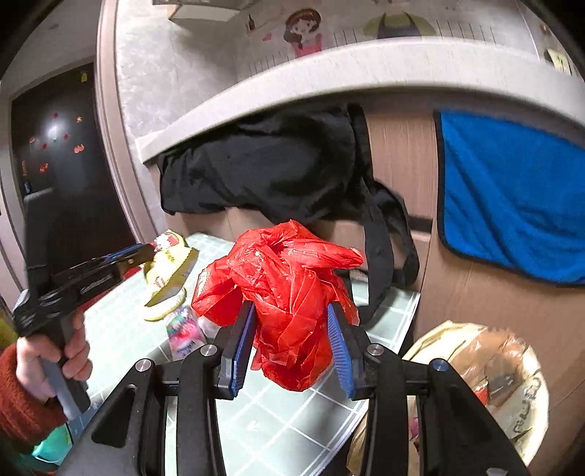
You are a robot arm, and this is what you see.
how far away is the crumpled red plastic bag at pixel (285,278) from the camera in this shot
0.126 m
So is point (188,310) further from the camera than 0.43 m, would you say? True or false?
false
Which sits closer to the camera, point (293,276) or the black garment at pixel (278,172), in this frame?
point (293,276)
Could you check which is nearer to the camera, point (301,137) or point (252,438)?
point (252,438)
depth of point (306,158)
0.280 m
